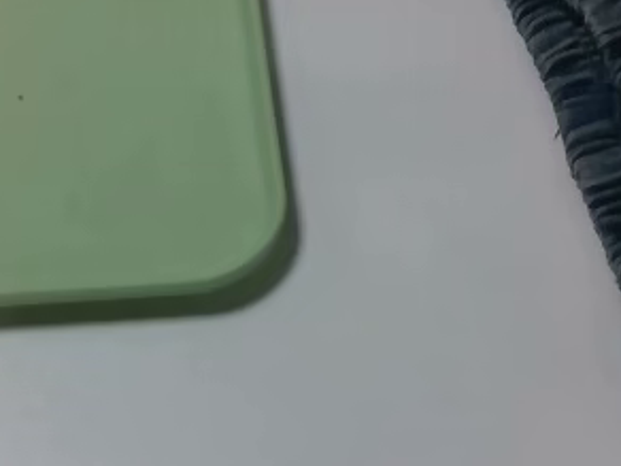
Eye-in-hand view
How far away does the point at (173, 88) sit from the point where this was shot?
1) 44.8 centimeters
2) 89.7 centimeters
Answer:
1
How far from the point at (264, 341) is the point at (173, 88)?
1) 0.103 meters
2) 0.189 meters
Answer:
1
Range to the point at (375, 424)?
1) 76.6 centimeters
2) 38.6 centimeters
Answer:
2
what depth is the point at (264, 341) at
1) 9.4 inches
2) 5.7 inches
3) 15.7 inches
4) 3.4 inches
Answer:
3
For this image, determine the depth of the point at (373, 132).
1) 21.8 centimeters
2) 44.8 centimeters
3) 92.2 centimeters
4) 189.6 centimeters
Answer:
2
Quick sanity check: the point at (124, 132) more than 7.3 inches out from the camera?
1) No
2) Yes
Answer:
2
